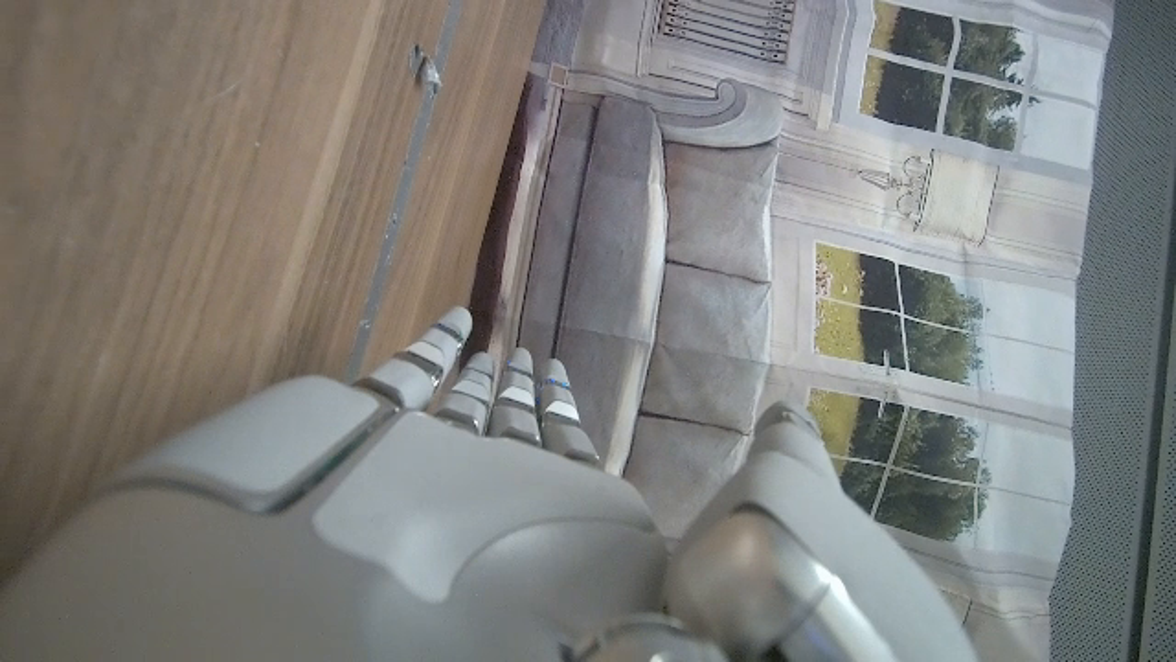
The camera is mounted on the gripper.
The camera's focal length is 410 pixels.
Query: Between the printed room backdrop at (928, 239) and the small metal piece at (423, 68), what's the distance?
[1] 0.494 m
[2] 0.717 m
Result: 2
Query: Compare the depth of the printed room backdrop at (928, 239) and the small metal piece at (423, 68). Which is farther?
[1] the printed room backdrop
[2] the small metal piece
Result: 1
